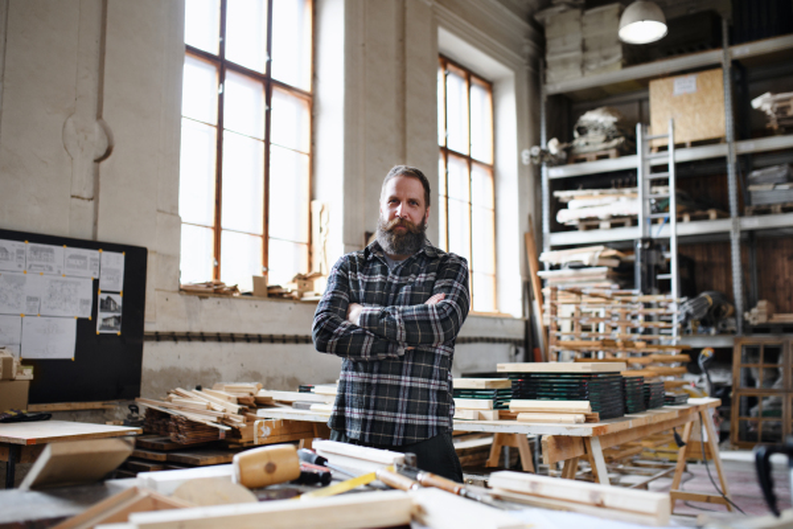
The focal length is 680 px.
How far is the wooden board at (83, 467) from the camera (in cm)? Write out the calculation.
Opposite edges: (19, 489), (133, 447)
Physical size ≈ 26.6 cm
Size in the image = sqrt((133 - 19)^2 + (489 - 447)^2) = 121 px
Depth = focal length * physical size / size in the image = 680 * 26.6 / 121 = 149.5 cm
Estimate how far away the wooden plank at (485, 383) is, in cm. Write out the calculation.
Opposite edges: (453, 383), (511, 384)
Physical size ≈ 30.0 cm
Size in the image = sqrt((511 - 453)^2 + (384 - 383)^2) = 58 px
Depth = focal length * physical size / size in the image = 680 * 30.0 / 58 = 351.7 cm
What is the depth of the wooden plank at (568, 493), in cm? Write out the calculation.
Opposite edges: (489, 478), (669, 506)
Physical size ≈ 36.9 cm
Size in the image = sqrt((669 - 489)^2 + (506 - 478)^2) = 182 px
Depth = focal length * physical size / size in the image = 680 * 36.9 / 182 = 137.9 cm
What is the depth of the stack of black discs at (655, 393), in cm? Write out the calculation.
Opposite edges: (654, 381), (654, 408)
Physical size ≈ 16.5 cm
Size in the image = 408 - 381 = 27 px
Depth = focal length * physical size / size in the image = 680 * 16.5 / 27 = 415.6 cm
